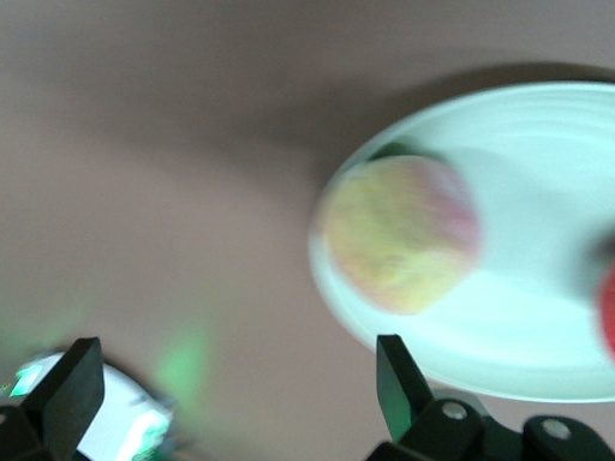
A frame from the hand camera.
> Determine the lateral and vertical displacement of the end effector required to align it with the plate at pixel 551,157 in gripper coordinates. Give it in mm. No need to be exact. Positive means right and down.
(144, -61)
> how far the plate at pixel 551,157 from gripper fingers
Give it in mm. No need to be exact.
168
